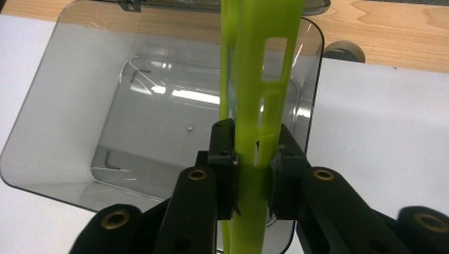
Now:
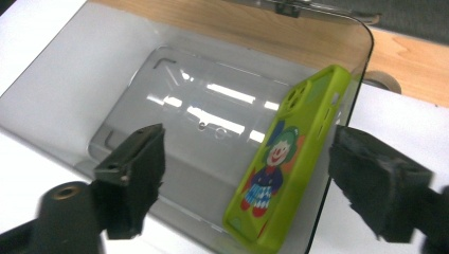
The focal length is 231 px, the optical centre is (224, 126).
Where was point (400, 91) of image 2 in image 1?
[364, 57]
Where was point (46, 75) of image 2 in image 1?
[34, 122]
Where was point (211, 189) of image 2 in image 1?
hidden
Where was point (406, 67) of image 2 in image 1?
[367, 31]
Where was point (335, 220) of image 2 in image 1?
hidden
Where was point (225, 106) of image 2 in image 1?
[206, 106]
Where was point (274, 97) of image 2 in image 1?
hidden
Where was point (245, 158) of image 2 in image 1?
hidden
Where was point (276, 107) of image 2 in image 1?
hidden
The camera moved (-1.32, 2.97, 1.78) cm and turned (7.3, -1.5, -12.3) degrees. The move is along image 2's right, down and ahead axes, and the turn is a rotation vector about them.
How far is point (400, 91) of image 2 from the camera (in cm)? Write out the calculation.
Match in image 1: (364, 57)
Lens distortion: small
Corrected for the turn = (364, 57) rotated by (-7.3, 1.5, 12.3) degrees = (378, 118)
Disparity in y = 118 - 91 = 27 px
Pixels from centre = 118 - 126 = -8 px
Depth = (focal length * move down - pixels from centre * move ahead) / disparity = (231 * 2.97 - (-8) * 1.78) / 27 = (686.07 - (-14.24)) / 27 = 700.31 / 27 = 25.9 cm
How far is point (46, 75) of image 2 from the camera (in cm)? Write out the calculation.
Match in image 1: (34, 122)
Lens distortion: small
Corrected for the turn = (34, 122) rotated by (-7.3, 1.5, 12.3) degrees = (47, 112)
Disparity in y = 112 - 75 = 37 px
Pixels from centre = 112 - 126 = -14 px
Depth = (focal length * move down - pixels from centre * move ahead) / disparity = (231 * 2.97 - (-14) * 1.78) / 37 = (686.07 - (-24.92)) / 37 = 710.99 / 37 = 19.2 cm
